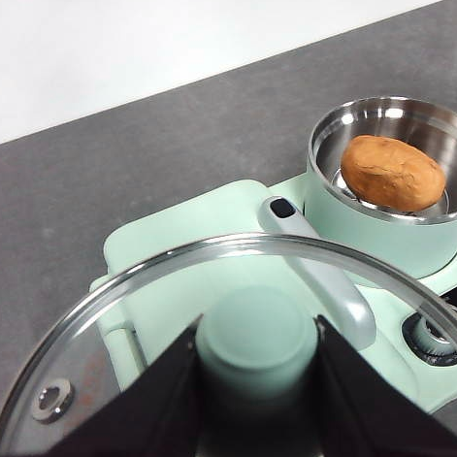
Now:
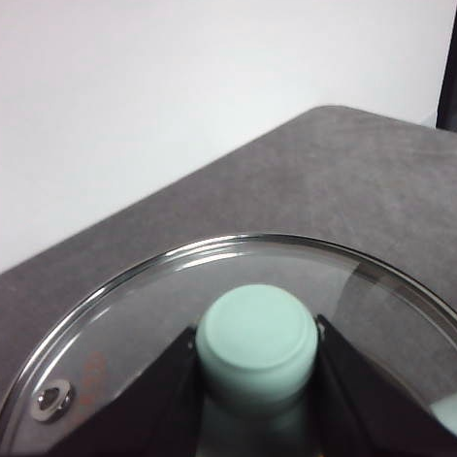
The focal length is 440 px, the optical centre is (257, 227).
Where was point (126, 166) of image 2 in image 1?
[315, 10]
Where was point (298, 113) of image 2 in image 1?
out of view
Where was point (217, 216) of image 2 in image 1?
[375, 64]
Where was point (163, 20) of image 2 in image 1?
out of view
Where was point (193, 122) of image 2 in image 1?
out of view
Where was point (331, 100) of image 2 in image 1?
out of view
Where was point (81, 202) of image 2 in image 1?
[278, 32]
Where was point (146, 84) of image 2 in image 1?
out of view
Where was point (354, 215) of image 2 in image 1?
out of view
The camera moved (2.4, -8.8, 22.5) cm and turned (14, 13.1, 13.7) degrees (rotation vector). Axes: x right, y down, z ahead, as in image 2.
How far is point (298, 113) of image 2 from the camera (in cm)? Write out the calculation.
Same point in image 1: out of view, so can't triangulate
Estimated depth ≈ 81.7 cm
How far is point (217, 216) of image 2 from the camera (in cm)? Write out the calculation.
Same point in image 1: (375, 64)
Lens distortion: small
Without the rotation = (375, 64) rotated by (-14, -13.1, -13.7) degrees = (242, 171)
Shift in y = 171 − 216 = -45 px
Pixels from centre = 171 − 227 = -56 px
Depth = (focal length × move down − pixels from centre × move ahead) ÷ shift = (440 × (-8.8) − (-56) × 22.5) ÷ (-45) = (-3872 − (-1260)) ÷ (-45) = -2612 ÷ (-45) = 58.0 cm
